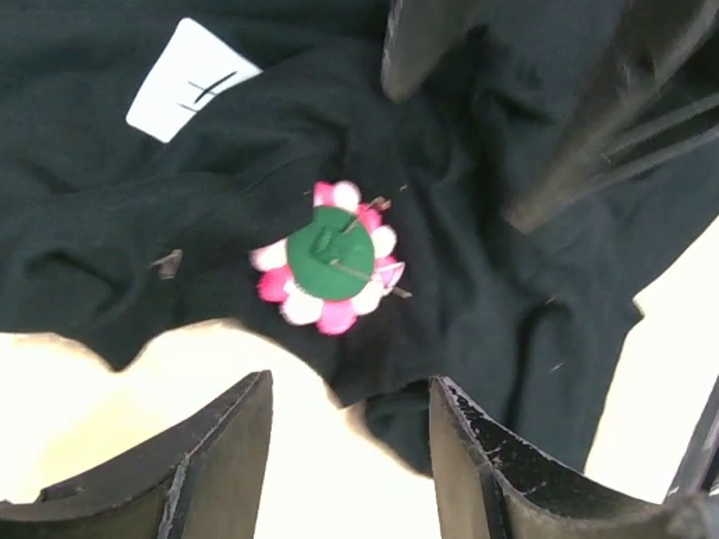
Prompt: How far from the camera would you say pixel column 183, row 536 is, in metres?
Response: 0.079 m

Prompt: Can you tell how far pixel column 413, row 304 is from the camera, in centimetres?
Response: 26.2 cm

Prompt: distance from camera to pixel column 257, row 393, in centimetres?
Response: 12.6 cm

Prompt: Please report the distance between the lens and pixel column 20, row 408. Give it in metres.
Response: 0.195 m

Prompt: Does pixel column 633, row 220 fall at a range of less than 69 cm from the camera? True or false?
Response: true

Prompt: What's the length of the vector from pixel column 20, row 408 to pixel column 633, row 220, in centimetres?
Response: 35.1 cm

